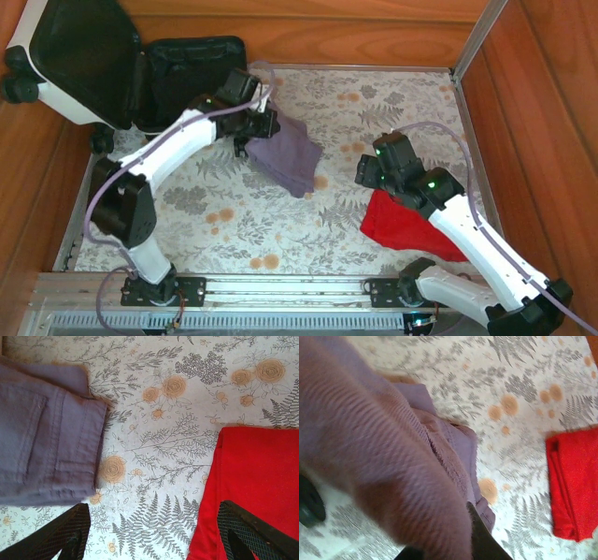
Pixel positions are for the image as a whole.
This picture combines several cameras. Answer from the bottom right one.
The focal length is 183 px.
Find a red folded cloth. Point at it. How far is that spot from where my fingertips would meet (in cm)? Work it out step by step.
Where the fingertips would meet: at (451, 510), depth: about 9.6 cm
Red folded cloth: at (572, 485), depth: about 36.2 cm
Ahead = object depth - fingertip depth = 36.2 - 9.6 = 26.6 cm
Right of the fingertips: about 24.7 cm
Down from the fingertips: about 4.3 cm
Total distance = sqrt(ahead^2 + right^2 + down^2) = sqrt(26.6^2 + 24.7^2 + 4.3^2) = 36.6 cm
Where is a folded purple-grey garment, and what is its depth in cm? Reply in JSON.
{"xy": [378, 452], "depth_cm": 9.0}
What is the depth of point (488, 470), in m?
0.31
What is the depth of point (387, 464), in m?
0.09
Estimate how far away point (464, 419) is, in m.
0.30
